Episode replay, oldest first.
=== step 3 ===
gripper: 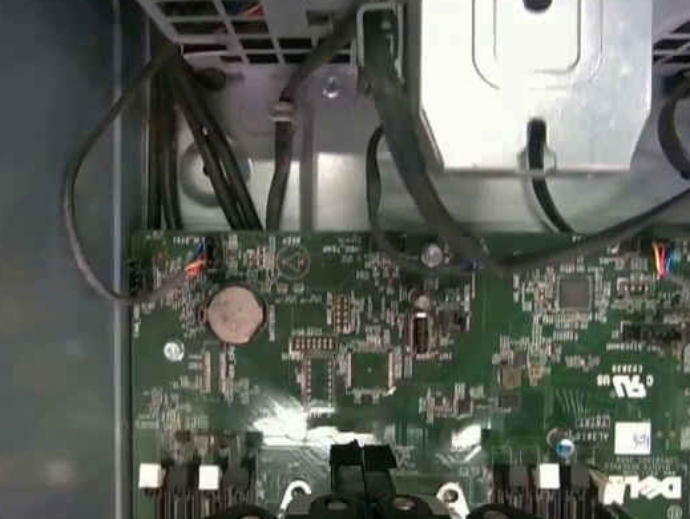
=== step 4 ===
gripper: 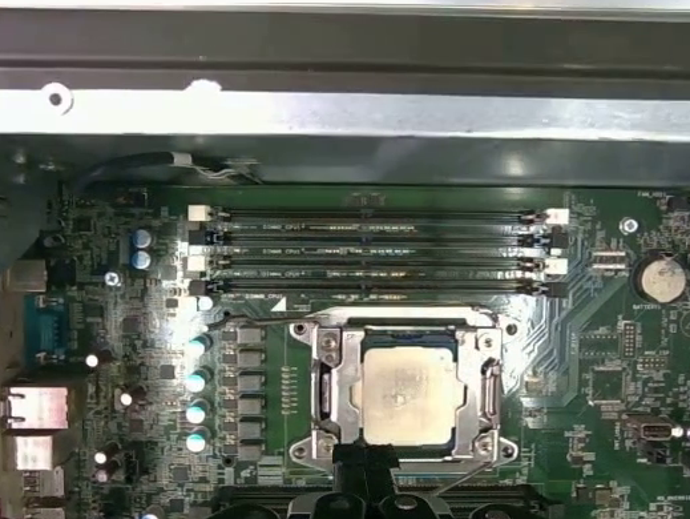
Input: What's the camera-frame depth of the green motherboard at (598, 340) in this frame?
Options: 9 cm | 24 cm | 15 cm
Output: 24 cm
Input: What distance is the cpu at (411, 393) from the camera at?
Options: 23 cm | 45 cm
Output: 23 cm
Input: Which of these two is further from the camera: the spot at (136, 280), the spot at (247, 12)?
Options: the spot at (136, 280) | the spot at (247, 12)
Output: the spot at (136, 280)
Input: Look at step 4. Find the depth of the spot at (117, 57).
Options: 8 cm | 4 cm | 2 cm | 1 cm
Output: 8 cm
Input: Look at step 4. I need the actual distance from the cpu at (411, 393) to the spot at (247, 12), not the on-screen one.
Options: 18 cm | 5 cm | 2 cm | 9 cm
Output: 18 cm
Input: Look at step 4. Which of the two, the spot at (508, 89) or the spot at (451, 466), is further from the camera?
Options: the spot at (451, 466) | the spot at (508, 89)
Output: the spot at (451, 466)
